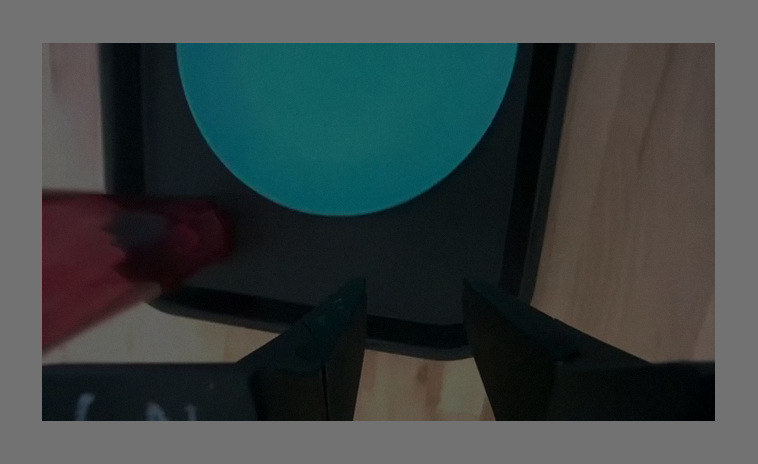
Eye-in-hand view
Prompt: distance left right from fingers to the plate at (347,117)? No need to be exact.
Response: left by 4 centimetres

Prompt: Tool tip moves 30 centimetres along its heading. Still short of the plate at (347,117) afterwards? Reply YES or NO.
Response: NO

